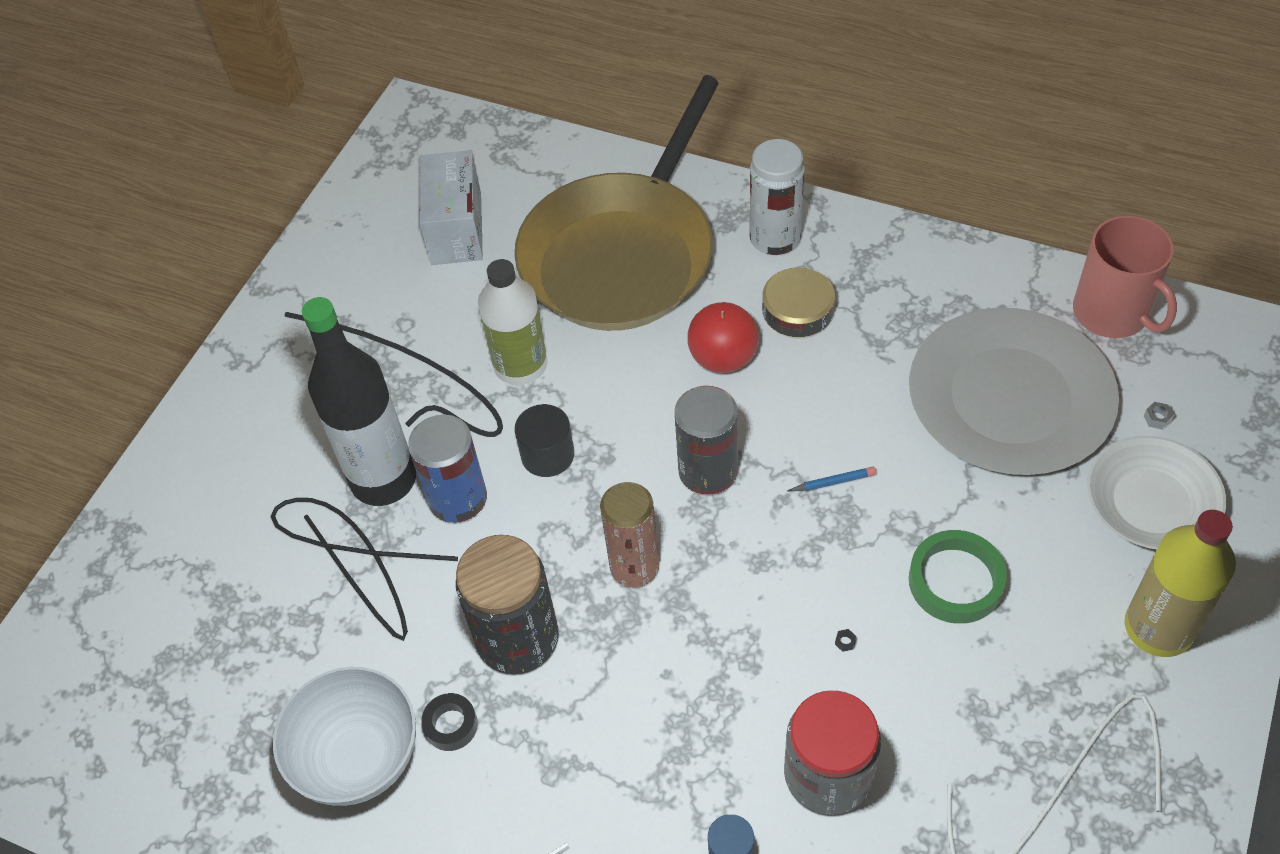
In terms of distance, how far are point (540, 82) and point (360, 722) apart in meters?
1.72

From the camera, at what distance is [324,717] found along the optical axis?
143.3 centimetres

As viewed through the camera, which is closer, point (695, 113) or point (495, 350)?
point (495, 350)

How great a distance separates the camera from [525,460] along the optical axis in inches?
62.33

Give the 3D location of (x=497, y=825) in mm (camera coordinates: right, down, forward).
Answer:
(-137, 384, 1376)

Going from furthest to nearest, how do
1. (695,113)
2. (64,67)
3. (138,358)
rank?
(64,67) → (138,358) → (695,113)

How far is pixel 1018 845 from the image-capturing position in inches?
52.45

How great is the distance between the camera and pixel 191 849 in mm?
1381

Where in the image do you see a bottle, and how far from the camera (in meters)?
(357, 412), 1.442 meters

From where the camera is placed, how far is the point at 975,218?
2582 mm

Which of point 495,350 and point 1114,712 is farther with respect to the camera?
point 495,350

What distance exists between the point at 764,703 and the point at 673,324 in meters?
0.49

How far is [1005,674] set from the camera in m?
1.43

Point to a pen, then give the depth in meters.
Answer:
(835,479), 1.561 meters

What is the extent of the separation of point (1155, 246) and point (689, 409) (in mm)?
580

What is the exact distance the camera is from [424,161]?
177.4 centimetres

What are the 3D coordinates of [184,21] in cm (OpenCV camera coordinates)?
(-96.2, -85.6, 301.7)

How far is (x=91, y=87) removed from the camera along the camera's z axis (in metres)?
2.92

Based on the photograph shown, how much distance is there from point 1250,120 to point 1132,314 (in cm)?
128.7
